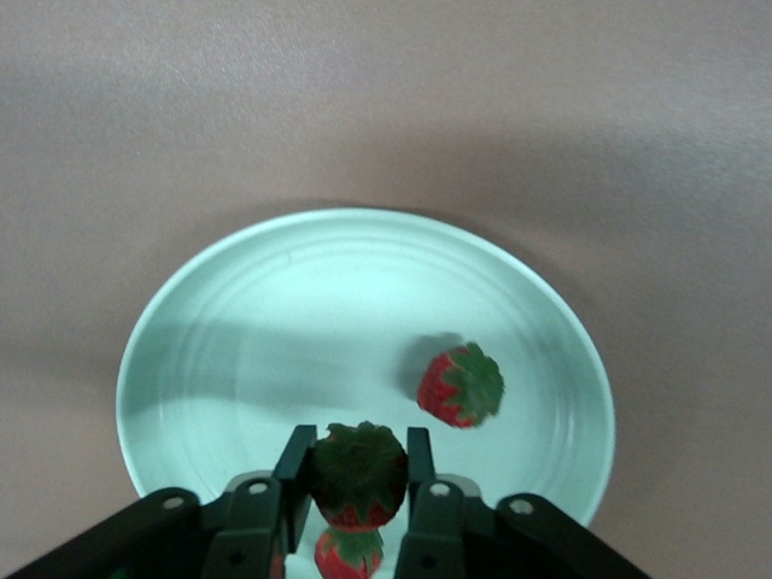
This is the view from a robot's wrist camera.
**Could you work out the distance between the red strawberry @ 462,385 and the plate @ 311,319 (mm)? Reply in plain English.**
It's about 67 mm.

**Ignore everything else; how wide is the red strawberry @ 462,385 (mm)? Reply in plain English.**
My estimate is 31 mm.

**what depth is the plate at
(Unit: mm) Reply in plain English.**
Around 194 mm.

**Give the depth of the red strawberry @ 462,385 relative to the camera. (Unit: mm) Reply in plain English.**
Around 174 mm.

